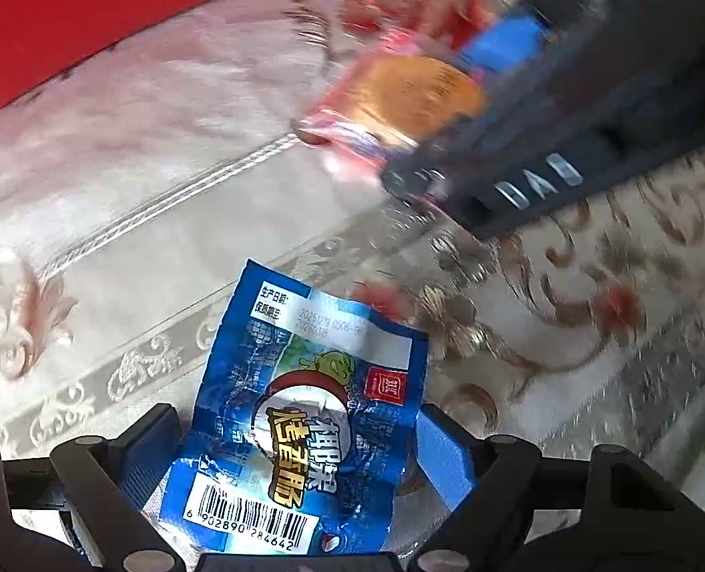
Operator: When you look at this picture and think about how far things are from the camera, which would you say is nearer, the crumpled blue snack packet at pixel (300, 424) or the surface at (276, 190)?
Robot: The closer one is the crumpled blue snack packet at pixel (300, 424).
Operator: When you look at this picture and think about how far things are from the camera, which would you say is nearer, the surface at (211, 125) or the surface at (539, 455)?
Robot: The closer one is the surface at (539, 455).
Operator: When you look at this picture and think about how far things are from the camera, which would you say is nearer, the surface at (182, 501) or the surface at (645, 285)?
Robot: The closer one is the surface at (182, 501).
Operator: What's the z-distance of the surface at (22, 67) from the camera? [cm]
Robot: I'd say 18.0 centimetres.
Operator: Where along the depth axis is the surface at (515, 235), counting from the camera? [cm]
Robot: Its depth is about 18.9 centimetres.
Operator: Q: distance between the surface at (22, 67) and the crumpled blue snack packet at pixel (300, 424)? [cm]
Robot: Estimated: 20.4 centimetres.
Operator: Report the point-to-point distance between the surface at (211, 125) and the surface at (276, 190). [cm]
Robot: I get 4.2 centimetres.
